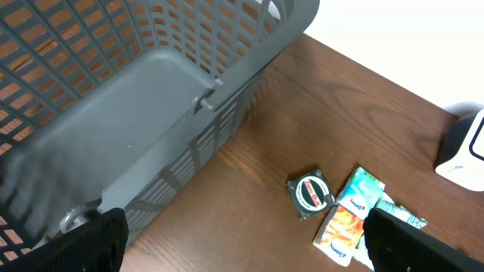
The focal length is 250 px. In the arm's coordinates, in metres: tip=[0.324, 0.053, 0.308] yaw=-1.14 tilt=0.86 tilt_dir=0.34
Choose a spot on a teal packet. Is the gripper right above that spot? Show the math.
Teal packet: at (360, 195)
Where the gripper would land: (219, 236)
Gap right in the picture: about 0.224 m
Gap up in the picture: about 0.064 m
Picture right, in the arm's axes = (cos(yaw), sin(yaw)) = (cos(-1.14), sin(-1.14)) = (0.418, -0.909)
Picture up, in the arm's axes = (-sin(yaw), cos(yaw)) = (0.909, 0.418)
Move = gap right * picture right + gap up * picture up = 0.224 * (0.418, -0.909) + 0.064 * (0.909, 0.418) = (0.152, -0.177) m
New position = tip + move = (0.324, 0.053) + (0.152, -0.177) = (0.476, -0.124) m
Distance to move = sqrt(0.152^2 + (-0.177)^2) = 0.233 m
Lined up (within 0.02 m)? 0.233 >= 0.02, so no
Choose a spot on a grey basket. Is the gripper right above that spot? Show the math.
Grey basket: at (140, 69)
Where the gripper would land: (219, 236)
Gap right in the picture: about -0.162 m
Gap up in the picture: about 0.286 m
Picture right, in the arm's axes = (cos(yaw), sin(yaw)) = (cos(-1.14), sin(-1.14)) = (0.418, -0.909)
Picture up, in the arm's axes = (-sin(yaw), cos(yaw)) = (0.909, 0.418)
Move = gap right * picture right + gap up * picture up = -0.162 * (0.418, -0.909) + 0.286 * (0.909, 0.418) = (0.192, 0.267) m
New position = tip + move = (0.324, 0.053) + (0.192, 0.267) = (0.516, 0.320) m
Distance to move = sqrt(0.192^2 + 0.267^2) = 0.329 m
Lined up (within 0.02 m)? 0.329 >= 0.02, so no
